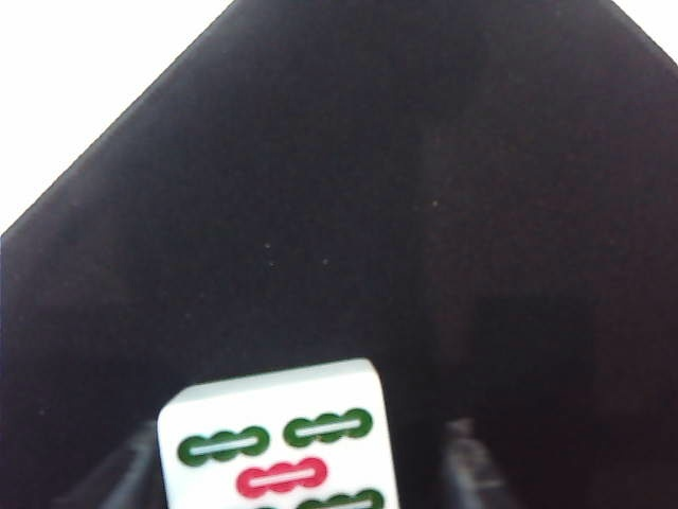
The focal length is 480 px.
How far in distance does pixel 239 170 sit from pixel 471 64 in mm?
63

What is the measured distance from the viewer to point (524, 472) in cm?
11.6

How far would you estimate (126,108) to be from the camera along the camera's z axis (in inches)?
4.52

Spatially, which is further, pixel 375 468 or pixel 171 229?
pixel 171 229

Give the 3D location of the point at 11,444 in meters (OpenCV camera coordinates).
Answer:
(-0.077, 0.043, 0.110)

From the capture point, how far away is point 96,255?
0.369ft

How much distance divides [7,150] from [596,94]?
0.472ft

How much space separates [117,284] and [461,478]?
0.280 ft

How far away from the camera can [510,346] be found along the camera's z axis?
0.117 metres

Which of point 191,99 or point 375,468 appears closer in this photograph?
point 375,468

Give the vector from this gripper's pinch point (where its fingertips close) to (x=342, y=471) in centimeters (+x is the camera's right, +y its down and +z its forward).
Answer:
(0.8, 0.4, -0.2)

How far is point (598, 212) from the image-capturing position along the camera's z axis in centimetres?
12.0

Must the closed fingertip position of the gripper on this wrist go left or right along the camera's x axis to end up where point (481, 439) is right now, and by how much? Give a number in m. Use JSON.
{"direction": "right", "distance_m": 0.041}

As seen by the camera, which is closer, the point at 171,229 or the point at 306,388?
the point at 306,388

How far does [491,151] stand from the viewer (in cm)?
11.9

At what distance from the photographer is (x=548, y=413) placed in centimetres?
11.7

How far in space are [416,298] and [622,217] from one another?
0.055 meters

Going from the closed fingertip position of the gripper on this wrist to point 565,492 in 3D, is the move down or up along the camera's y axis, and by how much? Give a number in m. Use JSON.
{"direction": "down", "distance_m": 0.019}

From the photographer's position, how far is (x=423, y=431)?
0.378ft

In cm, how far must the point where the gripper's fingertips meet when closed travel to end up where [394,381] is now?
3.0

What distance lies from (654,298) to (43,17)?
0.164 metres

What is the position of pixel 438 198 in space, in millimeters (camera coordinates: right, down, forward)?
(22, -14, 118)

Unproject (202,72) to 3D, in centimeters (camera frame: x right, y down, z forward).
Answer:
(-3.5, -4.4, 11.5)

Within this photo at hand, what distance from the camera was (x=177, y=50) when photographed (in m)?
0.117

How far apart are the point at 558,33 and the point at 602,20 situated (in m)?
0.012
